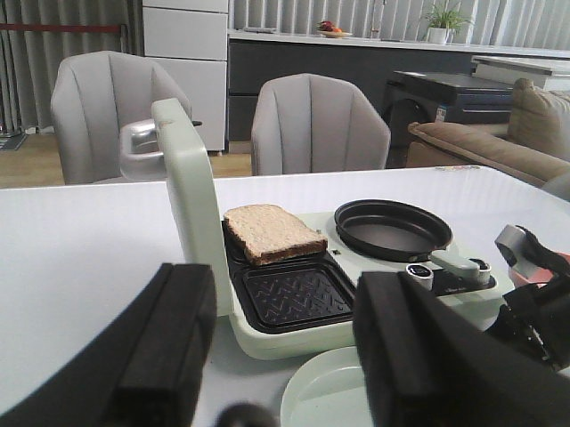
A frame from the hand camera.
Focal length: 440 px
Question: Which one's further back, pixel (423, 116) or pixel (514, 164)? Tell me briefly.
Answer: Pixel (423, 116), by depth.

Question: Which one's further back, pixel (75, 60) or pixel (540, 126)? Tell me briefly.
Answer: Pixel (540, 126), by depth.

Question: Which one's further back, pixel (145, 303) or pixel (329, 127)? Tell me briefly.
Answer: Pixel (329, 127), by depth.

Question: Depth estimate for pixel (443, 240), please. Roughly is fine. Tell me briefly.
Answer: Approximately 61 centimeters.

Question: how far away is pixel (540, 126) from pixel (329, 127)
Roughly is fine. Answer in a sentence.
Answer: I get 94 centimeters.

